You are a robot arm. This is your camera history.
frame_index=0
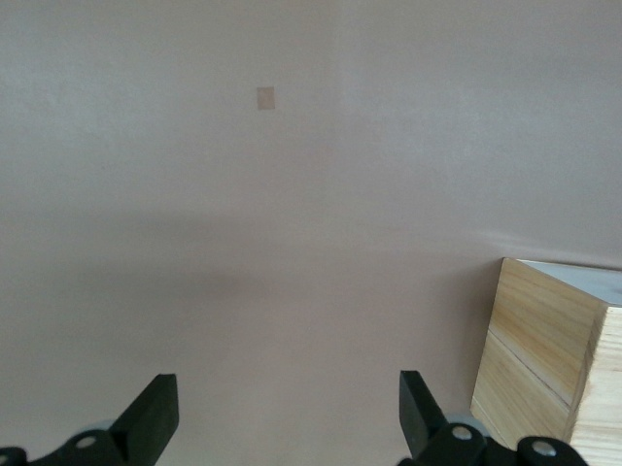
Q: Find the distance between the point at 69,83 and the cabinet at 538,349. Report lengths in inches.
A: They're about 27.3 inches apart.
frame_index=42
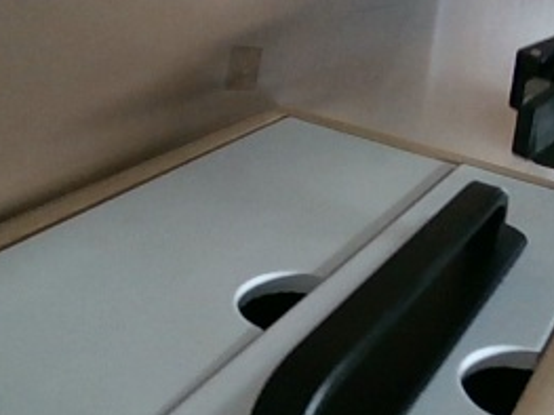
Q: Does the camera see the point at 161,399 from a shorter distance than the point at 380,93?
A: yes
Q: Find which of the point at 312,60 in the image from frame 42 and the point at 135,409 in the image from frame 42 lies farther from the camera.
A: I think the point at 312,60 in the image from frame 42.
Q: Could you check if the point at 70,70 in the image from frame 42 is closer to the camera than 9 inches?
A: no
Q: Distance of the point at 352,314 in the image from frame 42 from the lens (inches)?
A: Its depth is about 8.5 inches.
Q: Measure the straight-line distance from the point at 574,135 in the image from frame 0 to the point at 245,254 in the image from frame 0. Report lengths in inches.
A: I'd say 19.4 inches.
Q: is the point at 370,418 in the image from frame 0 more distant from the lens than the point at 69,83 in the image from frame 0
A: yes
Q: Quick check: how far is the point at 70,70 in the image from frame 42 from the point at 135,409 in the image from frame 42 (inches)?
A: It comes to 5.8 inches.
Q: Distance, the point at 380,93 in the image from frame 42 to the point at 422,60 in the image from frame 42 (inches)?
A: Straight line: 3.1 inches.
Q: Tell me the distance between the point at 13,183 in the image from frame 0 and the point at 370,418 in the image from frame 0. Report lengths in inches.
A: Just about 25.3 inches.
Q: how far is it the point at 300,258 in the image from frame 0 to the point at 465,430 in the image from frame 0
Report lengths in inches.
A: Roughly 17.9 inches in a straight line.
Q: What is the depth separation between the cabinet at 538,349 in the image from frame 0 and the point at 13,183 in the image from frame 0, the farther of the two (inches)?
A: The gap is 3.2 inches.
